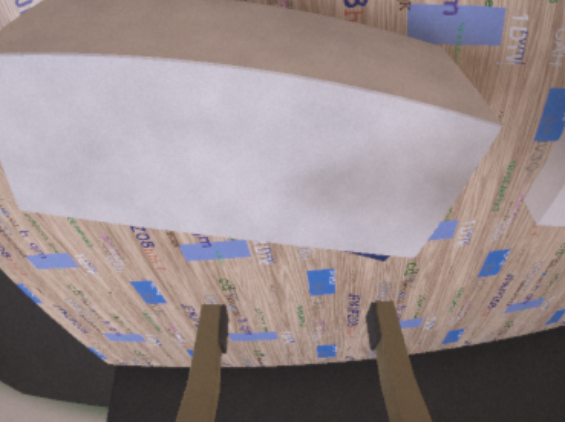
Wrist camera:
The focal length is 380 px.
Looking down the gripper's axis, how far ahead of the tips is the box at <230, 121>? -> 5.8 cm
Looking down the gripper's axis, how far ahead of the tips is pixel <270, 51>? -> 7.6 cm
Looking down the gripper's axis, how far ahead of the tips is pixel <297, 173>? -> 5.9 cm
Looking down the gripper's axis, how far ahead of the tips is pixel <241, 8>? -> 12.7 cm
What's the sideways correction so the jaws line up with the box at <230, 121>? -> left 2.5 cm
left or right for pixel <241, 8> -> left
